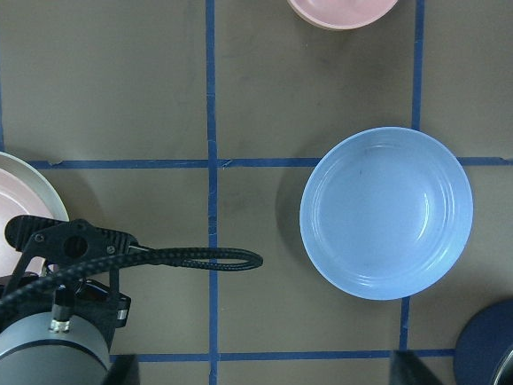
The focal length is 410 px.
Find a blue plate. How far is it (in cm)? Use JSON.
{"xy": [387, 204], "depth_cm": 49.1}
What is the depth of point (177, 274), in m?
0.50
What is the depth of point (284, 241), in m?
0.50
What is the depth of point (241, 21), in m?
0.47
